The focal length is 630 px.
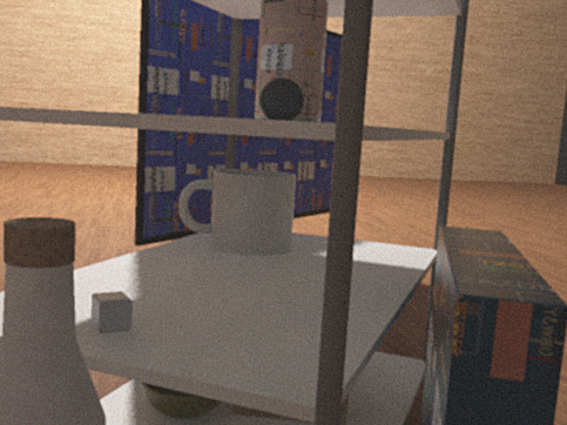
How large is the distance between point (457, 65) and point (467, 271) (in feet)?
1.250

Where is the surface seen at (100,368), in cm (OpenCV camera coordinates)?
(-10.3, 8.7, 34.9)

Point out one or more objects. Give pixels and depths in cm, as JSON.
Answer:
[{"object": "bottle", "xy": [38, 380], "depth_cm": 26.1}, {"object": "mug", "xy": [247, 211], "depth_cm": 64.6}, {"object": "block", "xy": [112, 311], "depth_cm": 38.9}, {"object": "box", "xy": [490, 371], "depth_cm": 34.8}]

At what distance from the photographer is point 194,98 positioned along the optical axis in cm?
94.0

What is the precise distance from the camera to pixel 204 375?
0.336m

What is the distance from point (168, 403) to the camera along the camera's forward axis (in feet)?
1.802

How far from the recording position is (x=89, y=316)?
16.54 inches

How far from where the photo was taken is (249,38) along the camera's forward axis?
1.038 m

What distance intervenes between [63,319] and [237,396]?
0.100m

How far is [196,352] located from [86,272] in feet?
0.682

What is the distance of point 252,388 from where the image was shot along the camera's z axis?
32.4cm

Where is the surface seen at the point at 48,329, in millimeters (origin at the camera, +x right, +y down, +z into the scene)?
(-100, 50, 265)

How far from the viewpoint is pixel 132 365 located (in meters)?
0.341

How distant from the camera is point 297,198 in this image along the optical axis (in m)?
1.234
